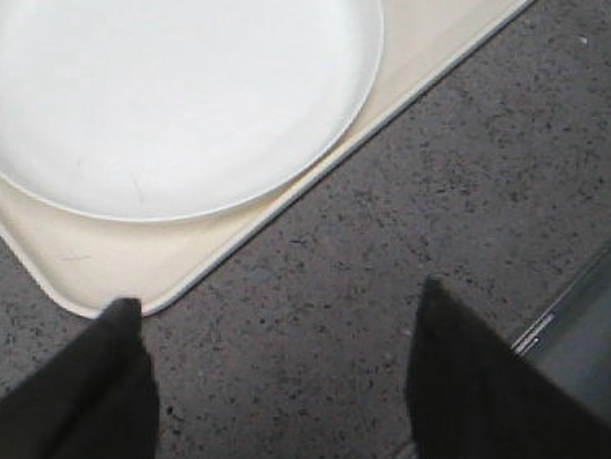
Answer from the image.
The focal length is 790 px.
measured depth of point (400,147) - 12.9 in
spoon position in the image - Not visible
depth of the plate at (168,36) - 13.7 in
